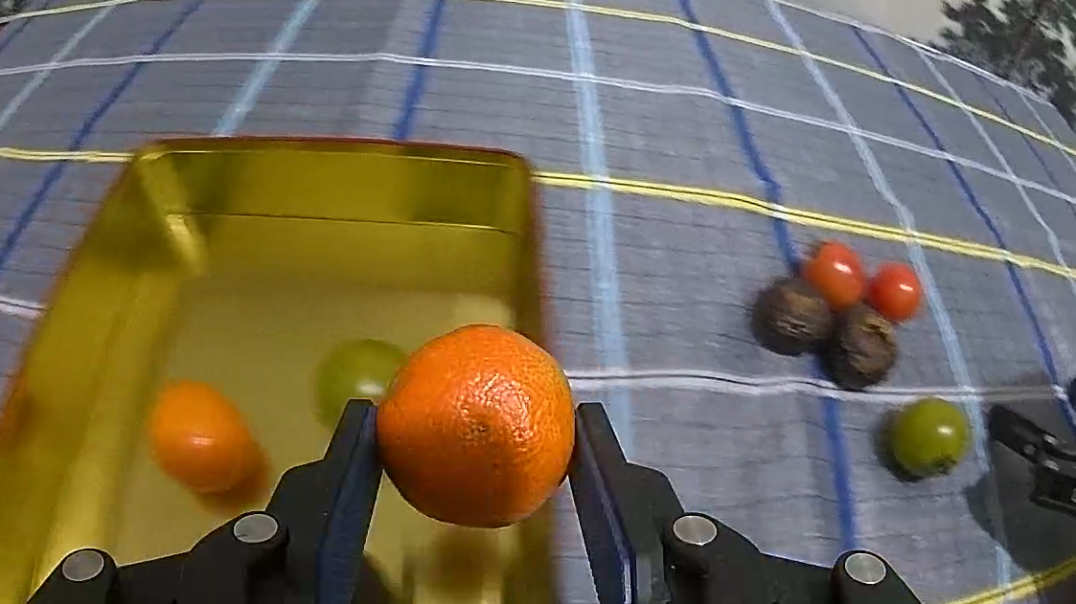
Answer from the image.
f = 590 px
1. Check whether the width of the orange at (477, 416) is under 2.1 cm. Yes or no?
no
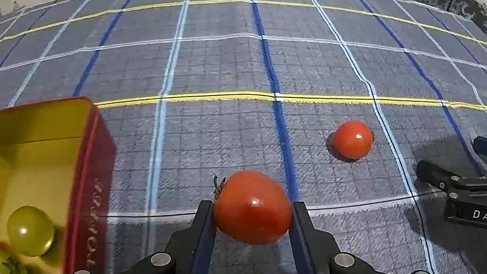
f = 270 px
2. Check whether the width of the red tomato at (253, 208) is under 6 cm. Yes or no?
yes
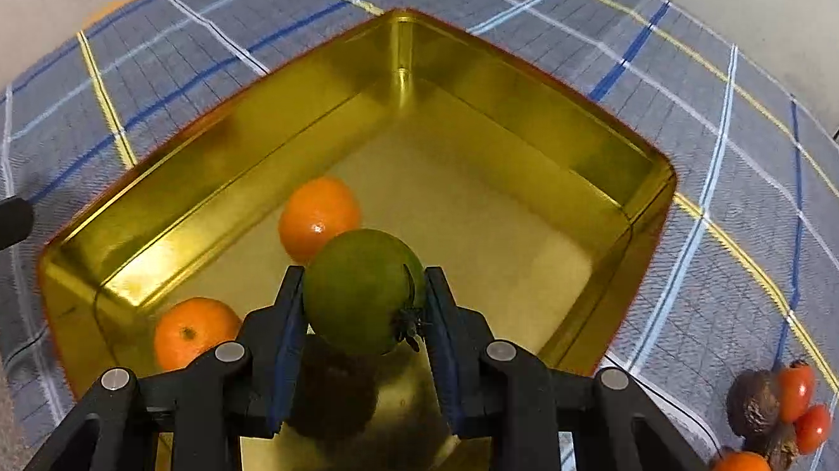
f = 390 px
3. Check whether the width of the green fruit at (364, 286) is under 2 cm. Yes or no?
no
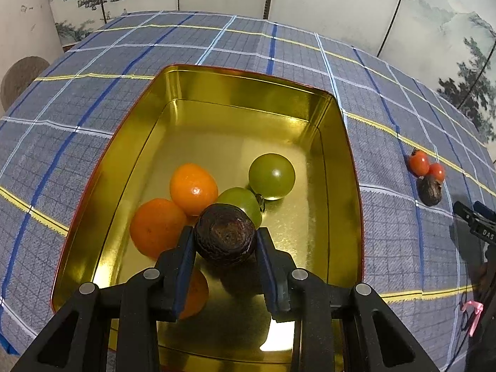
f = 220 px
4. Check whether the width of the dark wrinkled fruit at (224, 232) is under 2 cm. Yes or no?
no
